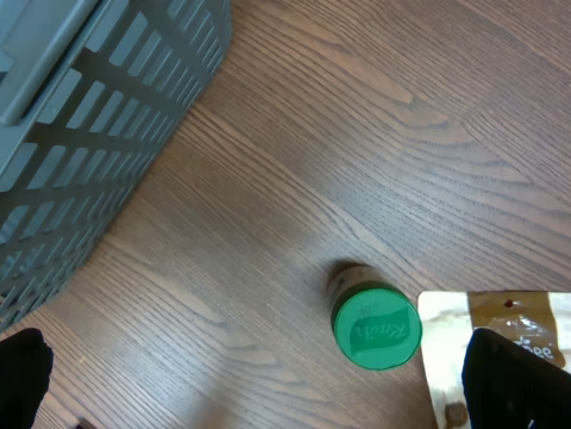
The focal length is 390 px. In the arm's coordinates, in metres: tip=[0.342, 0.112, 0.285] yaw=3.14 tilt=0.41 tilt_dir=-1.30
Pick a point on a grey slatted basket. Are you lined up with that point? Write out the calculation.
Grey slatted basket: at (13, 132)
Spot straight below the gripper: (271, 231)
Offset right in the picture ~ -0.087 m
Offset up in the picture ~ 0.060 m
Picture right, in the arm's axes = (cos(yaw), sin(yaw)) = (cos(3.14), sin(3.14)) = (-1.000, 0.002)
Picture up, in the arm's axes = (-sin(yaw), cos(yaw)) = (-0.002, -1.000)
Move = offset right * picture right + offset up * picture up = -0.087 * (-1.000, 0.002) + 0.060 * (-0.002, -1.000) = (0.087, -0.060) m
New position = tip + move = (0.342, 0.112) + (0.087, -0.060) = (0.429, 0.052) m
Length of the move = sqrt(0.087**2 + (-0.060)**2) = 0.106 m
Lined up (within 0.02 m)? 0.106 >= 0.02, so no
